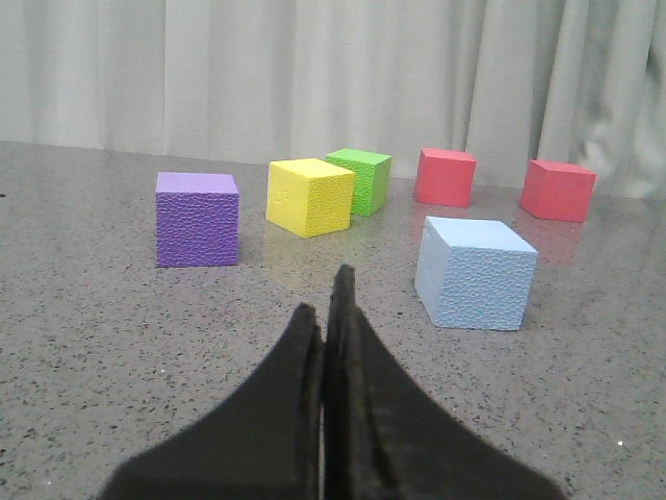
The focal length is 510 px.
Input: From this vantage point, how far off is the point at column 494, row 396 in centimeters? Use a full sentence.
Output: Relative to the camera, the point at column 494, row 396 sits at a depth of 27.9 cm.
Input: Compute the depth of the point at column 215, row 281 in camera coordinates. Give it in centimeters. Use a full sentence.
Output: The point at column 215, row 281 lies at roughly 37.6 cm from the camera.
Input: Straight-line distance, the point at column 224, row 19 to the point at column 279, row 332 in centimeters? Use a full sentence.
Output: Between the point at column 224, row 19 and the point at column 279, row 332, the distance is 52.2 cm.
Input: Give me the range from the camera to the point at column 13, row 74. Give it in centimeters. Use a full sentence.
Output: The point at column 13, row 74 appears at a camera distance of 71.3 cm.
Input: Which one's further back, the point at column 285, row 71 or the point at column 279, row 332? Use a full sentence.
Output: Measured from the camera, the farther of the point at column 285, row 71 and the point at column 279, row 332 is the point at column 285, row 71.
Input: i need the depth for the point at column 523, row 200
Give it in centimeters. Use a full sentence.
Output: The point at column 523, row 200 sits 66.2 cm from the camera.
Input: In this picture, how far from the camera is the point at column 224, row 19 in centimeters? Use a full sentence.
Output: From the viewpoint of this photo, the point at column 224, row 19 is 69.3 cm away.
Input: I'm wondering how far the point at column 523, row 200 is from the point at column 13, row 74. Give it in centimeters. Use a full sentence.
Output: Taking depth into account, the point at column 13, row 74 and the point at column 523, row 200 are 71.4 cm apart.
